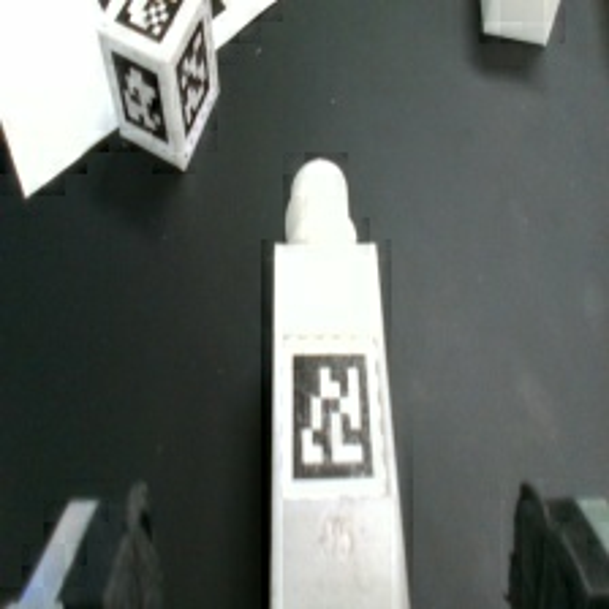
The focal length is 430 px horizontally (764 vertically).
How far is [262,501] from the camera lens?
131mm

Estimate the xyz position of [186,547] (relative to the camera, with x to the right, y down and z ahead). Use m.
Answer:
(-0.036, 0.041, 0.126)

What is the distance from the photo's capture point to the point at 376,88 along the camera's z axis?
195 millimetres

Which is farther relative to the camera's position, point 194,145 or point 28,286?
point 194,145

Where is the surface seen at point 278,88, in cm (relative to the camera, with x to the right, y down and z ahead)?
(-1.4, -5.4, 19.4)

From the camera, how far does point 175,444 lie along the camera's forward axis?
0.136 m

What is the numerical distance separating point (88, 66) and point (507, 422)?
0.191 m

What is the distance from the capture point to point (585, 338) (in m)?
0.154

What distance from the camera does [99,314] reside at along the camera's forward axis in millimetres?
152

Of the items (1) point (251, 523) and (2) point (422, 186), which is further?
(2) point (422, 186)

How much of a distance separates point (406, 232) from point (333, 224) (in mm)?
44

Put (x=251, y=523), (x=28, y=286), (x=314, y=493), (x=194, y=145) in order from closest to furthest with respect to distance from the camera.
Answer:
(x=314, y=493) → (x=251, y=523) → (x=28, y=286) → (x=194, y=145)

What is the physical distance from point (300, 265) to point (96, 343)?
76 millimetres

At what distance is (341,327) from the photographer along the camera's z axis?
0.386ft

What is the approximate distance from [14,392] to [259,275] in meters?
0.083

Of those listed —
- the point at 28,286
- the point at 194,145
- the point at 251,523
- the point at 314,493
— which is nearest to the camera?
the point at 314,493

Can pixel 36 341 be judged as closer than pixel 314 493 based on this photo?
No

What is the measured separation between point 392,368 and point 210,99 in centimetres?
10.2

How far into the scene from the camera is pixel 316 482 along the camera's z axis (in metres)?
0.103

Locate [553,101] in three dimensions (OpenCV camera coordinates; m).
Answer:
(0.111, -0.050, 0.195)

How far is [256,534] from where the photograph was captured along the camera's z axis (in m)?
0.128

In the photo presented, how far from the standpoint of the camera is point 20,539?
12.5 centimetres

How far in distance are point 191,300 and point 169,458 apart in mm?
34
